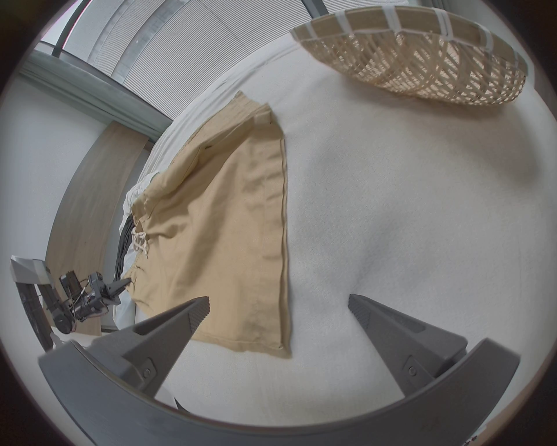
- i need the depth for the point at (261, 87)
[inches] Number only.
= 9.5
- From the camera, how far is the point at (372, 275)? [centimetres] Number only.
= 7.7
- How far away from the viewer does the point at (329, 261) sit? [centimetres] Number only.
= 9.4
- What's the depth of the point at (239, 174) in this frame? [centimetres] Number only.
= 16.1
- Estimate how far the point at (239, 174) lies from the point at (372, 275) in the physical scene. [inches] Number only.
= 6.1
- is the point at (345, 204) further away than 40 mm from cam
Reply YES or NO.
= YES
